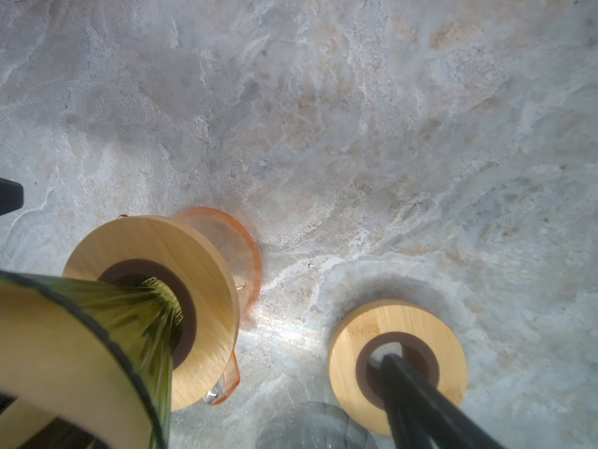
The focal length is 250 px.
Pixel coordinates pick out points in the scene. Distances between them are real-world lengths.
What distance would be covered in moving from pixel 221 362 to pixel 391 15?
258mm

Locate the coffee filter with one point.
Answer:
(20,342)

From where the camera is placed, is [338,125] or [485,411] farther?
[485,411]

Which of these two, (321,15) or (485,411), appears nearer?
(321,15)

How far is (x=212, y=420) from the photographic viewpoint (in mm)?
233

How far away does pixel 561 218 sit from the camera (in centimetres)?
22.5

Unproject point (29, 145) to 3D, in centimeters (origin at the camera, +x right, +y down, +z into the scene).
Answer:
(-25.9, -7.2, 20.7)

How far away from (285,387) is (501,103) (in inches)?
11.04

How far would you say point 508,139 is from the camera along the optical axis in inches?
8.60

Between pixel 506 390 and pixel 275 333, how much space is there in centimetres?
19.5

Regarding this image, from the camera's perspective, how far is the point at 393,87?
0.213 meters

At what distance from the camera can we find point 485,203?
22.2cm

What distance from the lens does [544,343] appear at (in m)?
0.233

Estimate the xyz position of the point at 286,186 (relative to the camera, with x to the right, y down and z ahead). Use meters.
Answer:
(-0.012, -0.030, 0.217)

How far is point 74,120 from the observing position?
0.679 ft

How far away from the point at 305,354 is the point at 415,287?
10.9 cm

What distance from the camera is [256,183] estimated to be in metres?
0.216
